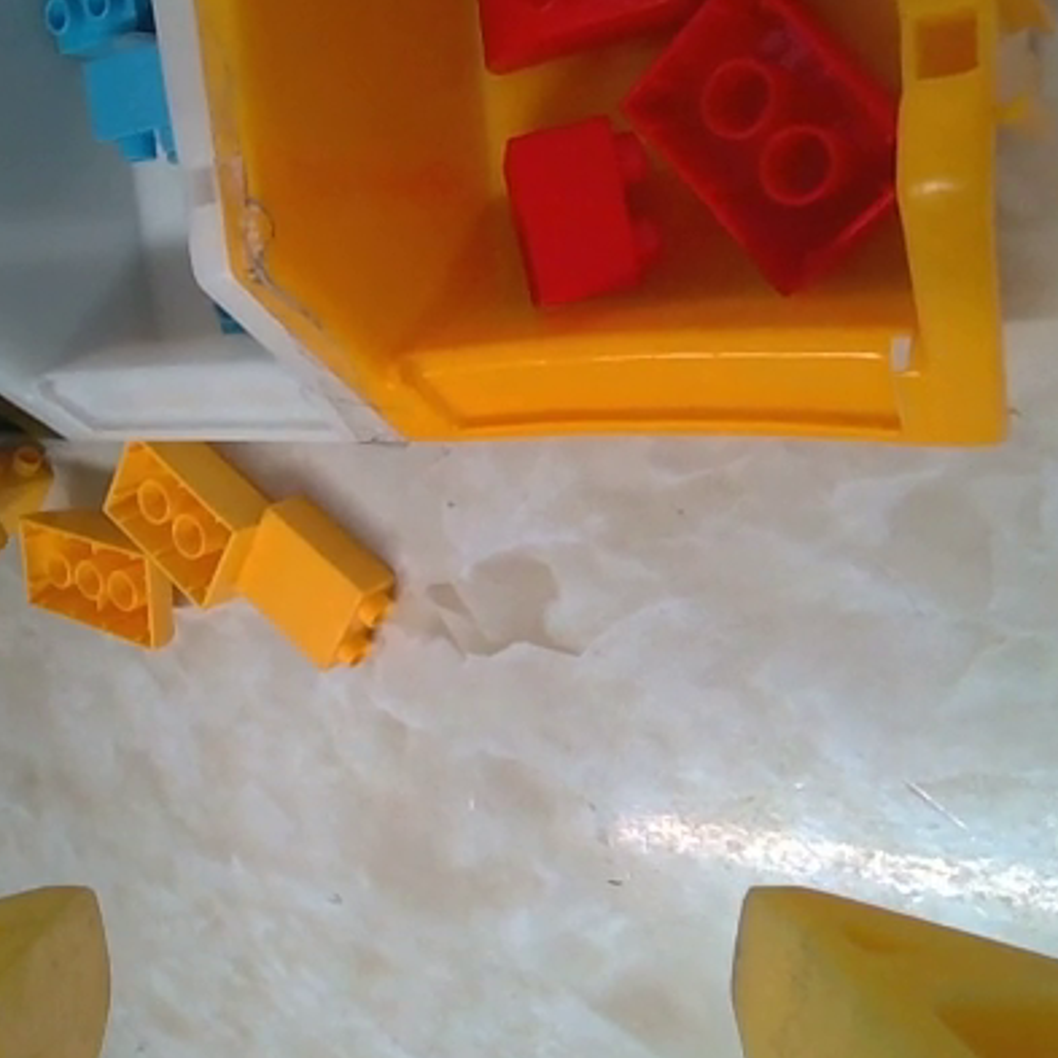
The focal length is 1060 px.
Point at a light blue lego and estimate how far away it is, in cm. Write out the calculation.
Location: (125, 82)
Edges: (116, 40), (138, 159)
Size in pixels = √((138 - 116)² + (159 - 40)²) = 121 px
Actual size ≈ 2.9 cm
Distance = focal length × actual size / size in pixels = 1060 × 2.9 / 121 = 25.4 cm
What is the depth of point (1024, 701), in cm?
20.7
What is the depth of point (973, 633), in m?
0.209
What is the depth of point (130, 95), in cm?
26.2
